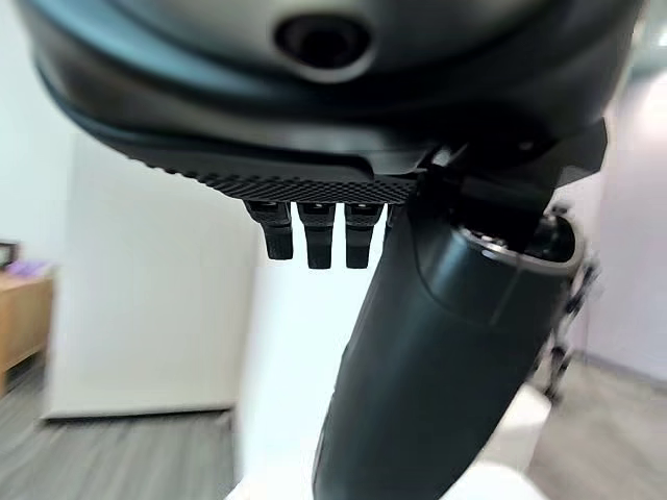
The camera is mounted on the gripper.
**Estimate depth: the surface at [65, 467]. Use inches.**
Maybe 34.2 in.

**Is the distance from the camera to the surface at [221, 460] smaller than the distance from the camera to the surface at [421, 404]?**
no

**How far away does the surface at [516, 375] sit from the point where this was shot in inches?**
Approximately 2.6 in.

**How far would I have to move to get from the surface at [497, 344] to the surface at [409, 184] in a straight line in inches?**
Around 1.5 in.

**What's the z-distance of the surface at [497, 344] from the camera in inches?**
Around 2.4 in.

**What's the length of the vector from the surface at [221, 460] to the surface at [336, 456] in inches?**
About 42.3 in.

